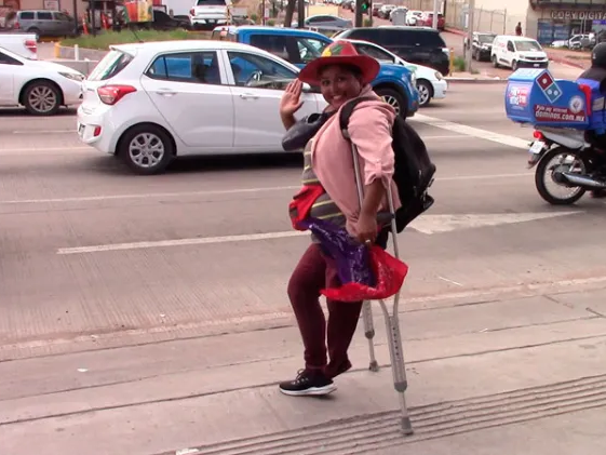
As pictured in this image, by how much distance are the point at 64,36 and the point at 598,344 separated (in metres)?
48.8

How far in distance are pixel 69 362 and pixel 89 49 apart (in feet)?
89.3

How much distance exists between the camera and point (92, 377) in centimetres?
486

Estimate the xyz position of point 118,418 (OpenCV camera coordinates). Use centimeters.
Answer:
(-89, 92, 419)

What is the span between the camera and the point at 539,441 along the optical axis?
3990mm

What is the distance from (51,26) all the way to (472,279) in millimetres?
47008

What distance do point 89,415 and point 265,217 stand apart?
4776 mm

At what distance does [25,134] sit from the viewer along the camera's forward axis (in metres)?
14.3

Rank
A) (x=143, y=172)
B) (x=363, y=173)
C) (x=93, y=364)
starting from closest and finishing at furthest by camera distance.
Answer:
(x=363, y=173) → (x=93, y=364) → (x=143, y=172)

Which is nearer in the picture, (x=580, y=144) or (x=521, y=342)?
(x=521, y=342)

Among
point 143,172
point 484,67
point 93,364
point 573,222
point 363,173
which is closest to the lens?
point 363,173

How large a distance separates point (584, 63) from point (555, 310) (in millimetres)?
43544

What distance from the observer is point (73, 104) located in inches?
713

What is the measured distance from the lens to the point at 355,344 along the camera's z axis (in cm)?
541

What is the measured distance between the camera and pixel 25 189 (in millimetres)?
9916

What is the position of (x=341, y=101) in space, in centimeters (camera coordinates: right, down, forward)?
(18, -59, 398)

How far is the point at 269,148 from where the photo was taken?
1172 cm

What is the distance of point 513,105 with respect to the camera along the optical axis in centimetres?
955

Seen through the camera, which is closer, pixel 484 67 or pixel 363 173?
pixel 363 173

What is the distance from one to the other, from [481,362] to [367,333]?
905mm

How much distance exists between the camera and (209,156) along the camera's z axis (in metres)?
12.5

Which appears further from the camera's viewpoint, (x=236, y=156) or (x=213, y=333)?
(x=236, y=156)

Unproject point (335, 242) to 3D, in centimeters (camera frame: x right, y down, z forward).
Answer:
(15, 7, 385)
